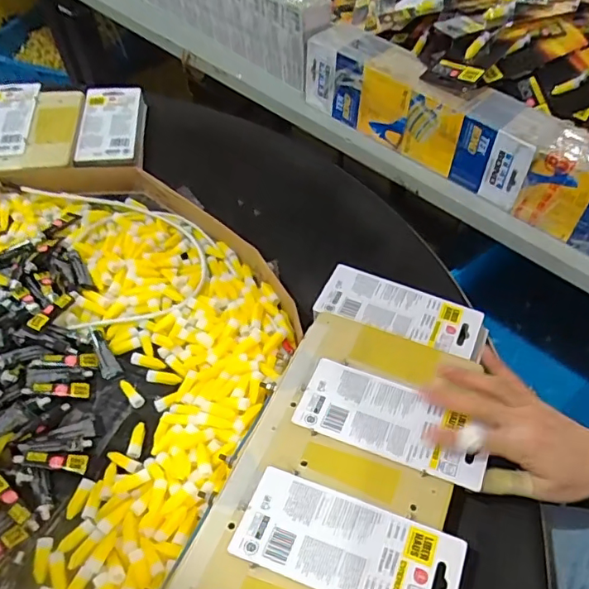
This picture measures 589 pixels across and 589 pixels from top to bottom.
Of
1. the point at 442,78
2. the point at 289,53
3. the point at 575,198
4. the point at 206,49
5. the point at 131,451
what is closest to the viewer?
the point at 131,451

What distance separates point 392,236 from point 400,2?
1.434ft

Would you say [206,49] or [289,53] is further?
[206,49]

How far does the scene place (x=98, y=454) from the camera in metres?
0.441

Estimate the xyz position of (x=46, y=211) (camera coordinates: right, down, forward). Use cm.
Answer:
(-28.0, -9.2, 63.0)

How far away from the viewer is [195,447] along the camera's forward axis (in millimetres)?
430

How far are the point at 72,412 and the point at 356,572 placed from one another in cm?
28.1

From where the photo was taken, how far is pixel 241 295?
21.25 inches

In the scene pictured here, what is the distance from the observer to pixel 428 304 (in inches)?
20.41

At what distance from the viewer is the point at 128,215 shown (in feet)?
2.039

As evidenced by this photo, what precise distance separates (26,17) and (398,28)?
5.012 feet

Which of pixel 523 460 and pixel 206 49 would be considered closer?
pixel 523 460

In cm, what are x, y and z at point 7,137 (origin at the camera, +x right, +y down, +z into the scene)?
(-33.9, -18.3, 67.0)

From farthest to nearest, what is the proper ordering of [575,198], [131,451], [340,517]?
1. [575,198]
2. [131,451]
3. [340,517]

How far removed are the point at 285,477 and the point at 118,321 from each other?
236mm

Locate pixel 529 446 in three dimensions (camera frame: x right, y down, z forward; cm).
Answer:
(17.7, 11.4, 37.2)

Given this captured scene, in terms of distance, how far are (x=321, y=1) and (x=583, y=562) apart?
74.3 centimetres

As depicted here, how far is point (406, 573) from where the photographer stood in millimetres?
341

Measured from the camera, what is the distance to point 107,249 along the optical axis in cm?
57.9

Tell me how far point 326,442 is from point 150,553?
152 mm

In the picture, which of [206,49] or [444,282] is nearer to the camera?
[444,282]

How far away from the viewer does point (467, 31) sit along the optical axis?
2.146 ft

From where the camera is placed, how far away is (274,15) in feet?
2.423
